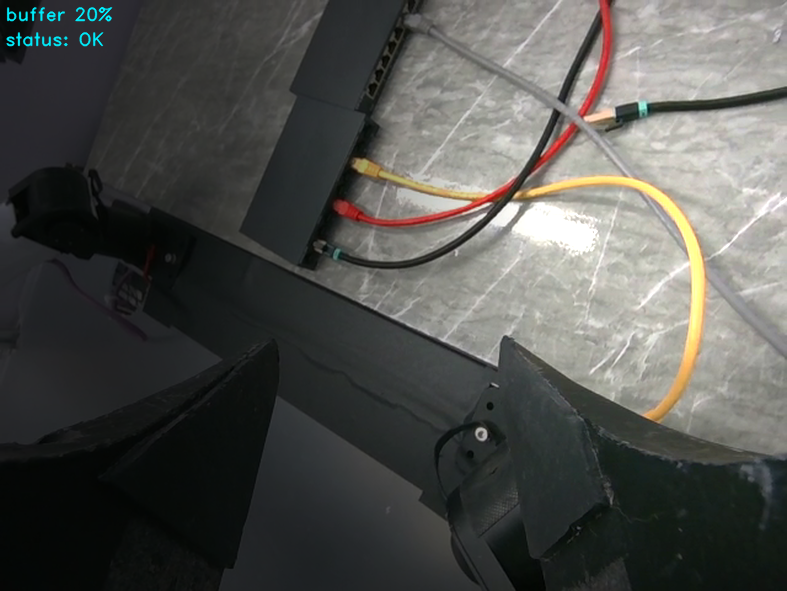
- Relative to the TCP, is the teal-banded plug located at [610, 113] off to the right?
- Yes
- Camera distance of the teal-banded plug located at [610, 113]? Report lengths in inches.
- 13.8 inches
